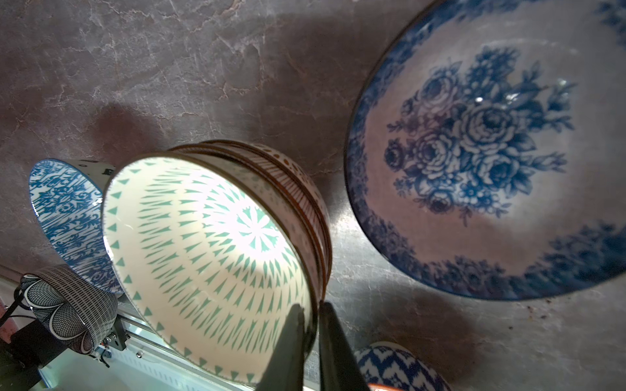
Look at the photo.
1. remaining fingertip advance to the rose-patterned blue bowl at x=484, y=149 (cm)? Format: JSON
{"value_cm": 5.7}
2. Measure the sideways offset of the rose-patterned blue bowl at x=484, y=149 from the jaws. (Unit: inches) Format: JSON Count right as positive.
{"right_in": 3.8}
